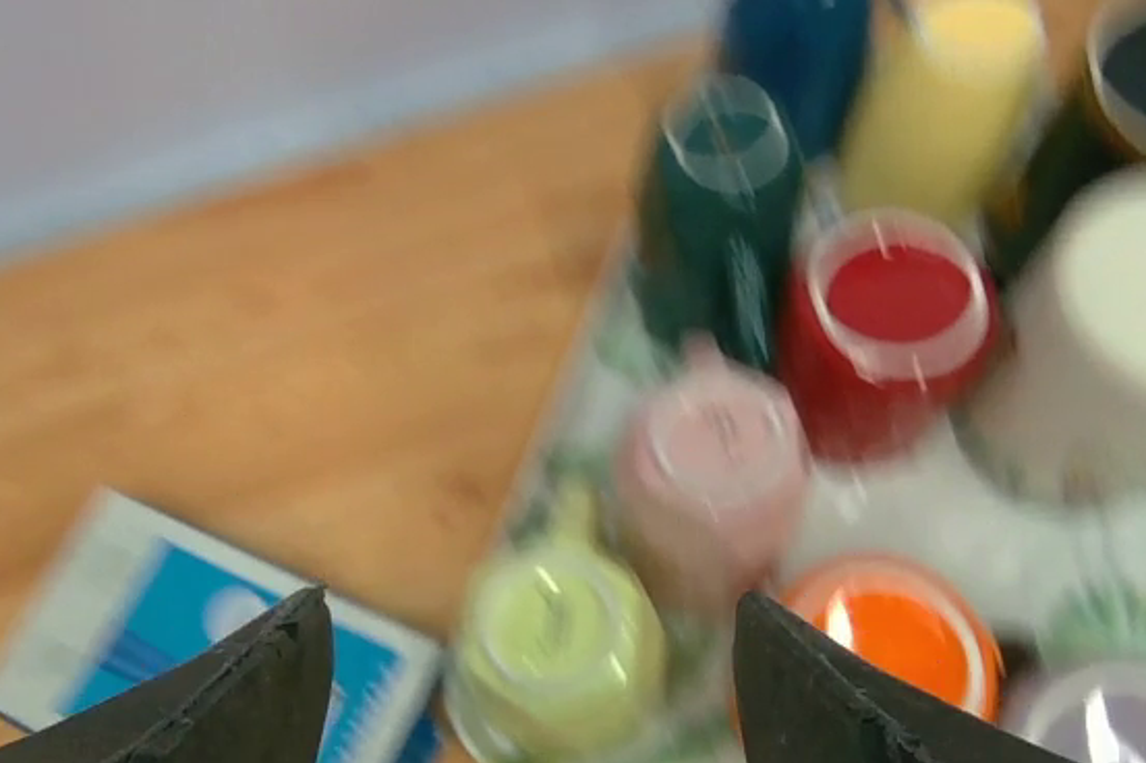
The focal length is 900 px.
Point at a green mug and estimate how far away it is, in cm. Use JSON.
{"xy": [720, 187], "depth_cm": 36.1}
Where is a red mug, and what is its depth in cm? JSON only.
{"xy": [892, 309], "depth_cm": 36.1}
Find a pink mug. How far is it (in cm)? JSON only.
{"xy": [713, 455], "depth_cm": 32.0}
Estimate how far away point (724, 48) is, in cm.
45.3
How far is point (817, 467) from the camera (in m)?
0.43
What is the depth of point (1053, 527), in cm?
41.2
